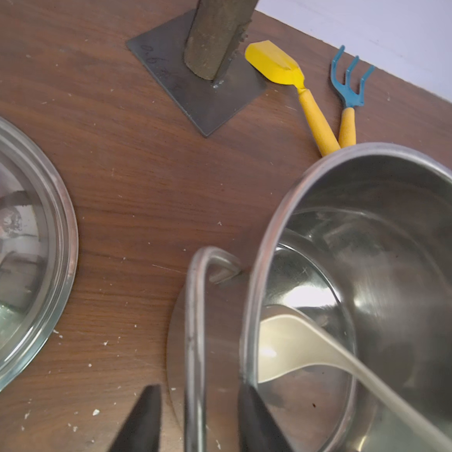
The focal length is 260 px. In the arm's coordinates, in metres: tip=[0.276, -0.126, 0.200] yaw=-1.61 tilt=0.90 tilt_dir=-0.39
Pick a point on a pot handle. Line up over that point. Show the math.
Pot handle: at (193, 414)
Spot straight below the gripper: (194, 380)
Gap right in the image ≈ -0.001 m
Gap up in the image ≈ -0.010 m
Image right, in the arm's axes = (cos(yaw), sin(yaw)) = (cos(-1.61), sin(-1.61)) = (-0.039, -0.999)
Image up, in the arm's axes = (-sin(yaw), cos(yaw)) = (0.999, -0.039)
Move = gap right × image right + gap up × image up = -0.001 × (-0.039, -0.999) + (-0.010) × (0.999, -0.039) = (-0.010, 0.001) m
Target = tip + move = (0.276, -0.126) + (-0.010, 0.001) = (0.266, -0.125) m
Length of the move = √((-0.010)² + 0.001²) = 0.010 m
Lined up before the move (within 0.02 m)? 0.010 < 0.02, so yes
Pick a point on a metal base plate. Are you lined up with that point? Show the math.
Metal base plate: at (208, 102)
Spot straight below the gripper: (194, 380)
Gap right in the image ≈ 0.086 m
Gap up in the image ≈ 0.311 m
Image right, in the arm's axes = (cos(yaw), sin(yaw)) = (cos(-1.61), sin(-1.61)) = (-0.039, -0.999)
Image up, in the arm's axes = (-sin(yaw), cos(yaw)) = (0.999, -0.039)
Move = gap right × image right + gap up × image up = 0.086 × (-0.039, -0.999) + 0.311 × (0.999, -0.039) = (0.307, -0.098) m
Target = tip + move = (0.276, -0.126) + (0.307, -0.098) = (0.583, -0.224) m
Length of the move = √(0.307² + (-0.098)²) = 0.322 m
Lined up (within 0.02 m)? 0.322 ≥ 0.02, so no
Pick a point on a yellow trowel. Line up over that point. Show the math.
Yellow trowel: at (267, 58)
Spot straight below the gripper: (194, 380)
Gap right in the image ≈ 0.169 m
Gap up in the image ≈ 0.387 m
Image right, in the arm's axes = (cos(yaw), sin(yaw)) = (cos(-1.61), sin(-1.61)) = (-0.039, -0.999)
Image up, in the arm's axes = (-sin(yaw), cos(yaw)) = (0.999, -0.039)
Move = gap right × image right + gap up × image up = 0.169 × (-0.039, -0.999) + 0.387 × (0.999, -0.039) = (0.380, -0.184) m
Target = tip + move = (0.276, -0.126) + (0.380, -0.184) = (0.656, -0.310) m
Length of the move = √(0.380² + (-0.184)²) = 0.422 m
Lined up before the move (within 0.02 m)? 0.422 ≥ 0.02, so no
